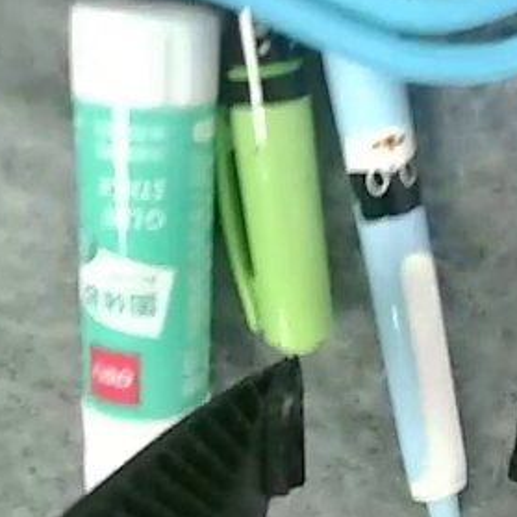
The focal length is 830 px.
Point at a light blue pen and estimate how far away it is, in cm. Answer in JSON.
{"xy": [395, 260], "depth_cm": 13.3}
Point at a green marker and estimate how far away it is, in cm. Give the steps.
Pixel: (271, 210)
Edges: (251, 13), (285, 352)
Size in the image = sqrt((285 - 251)^2 + (352 - 13)^2) = 341 px
Actual size ≈ 5.3 cm
Depth = focal length * actual size / size in the image = 830 * 5.3 / 341 = 12.9 cm
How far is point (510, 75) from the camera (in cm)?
13.4
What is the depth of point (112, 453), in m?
0.133
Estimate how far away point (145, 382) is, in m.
0.128
